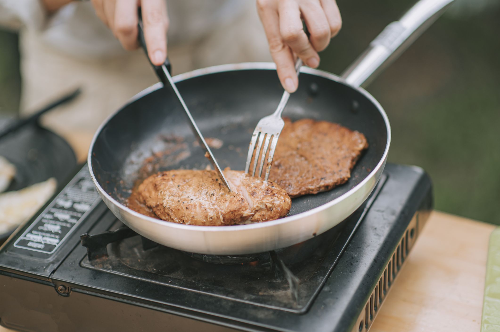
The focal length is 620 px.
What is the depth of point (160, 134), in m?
0.639
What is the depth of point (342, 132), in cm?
59.2
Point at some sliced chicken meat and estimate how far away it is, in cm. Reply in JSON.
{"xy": [213, 198], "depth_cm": 49.3}
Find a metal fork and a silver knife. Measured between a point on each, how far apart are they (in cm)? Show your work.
Metal fork: pixel (268, 136), depth ≈ 54.8 cm
Silver knife: pixel (172, 84), depth ≈ 55.0 cm
Difference in the image plane ≈ 9.7 cm
Depth difference = 55.0 - 54.8 = 0.2 cm
Total distance = √(difference in the image plane² + depth difference²) = √(9.7² + 0.2²) = 9.7 cm
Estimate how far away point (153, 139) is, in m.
0.632
